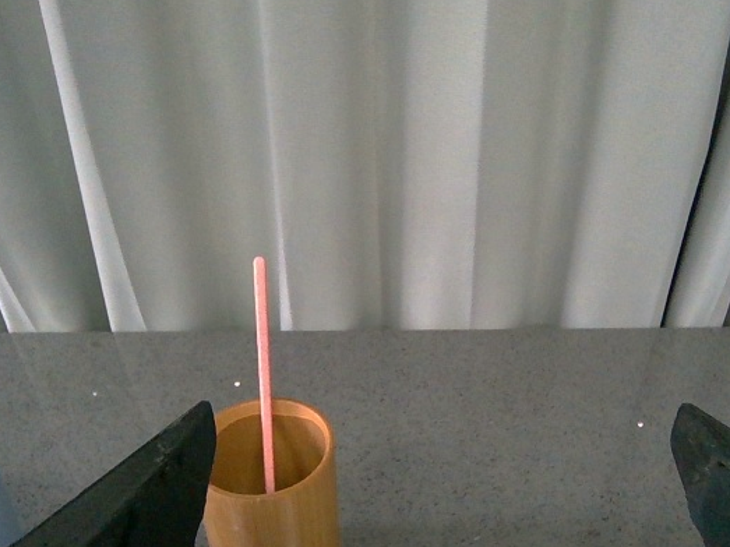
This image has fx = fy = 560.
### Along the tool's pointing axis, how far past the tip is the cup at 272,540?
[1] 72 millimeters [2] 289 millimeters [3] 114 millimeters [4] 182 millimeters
3

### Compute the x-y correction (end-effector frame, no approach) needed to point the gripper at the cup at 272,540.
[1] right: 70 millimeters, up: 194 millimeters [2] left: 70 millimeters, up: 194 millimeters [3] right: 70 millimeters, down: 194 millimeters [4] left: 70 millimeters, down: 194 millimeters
4

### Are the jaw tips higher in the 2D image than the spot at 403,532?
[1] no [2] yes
2

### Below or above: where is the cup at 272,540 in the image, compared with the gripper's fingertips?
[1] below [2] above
1

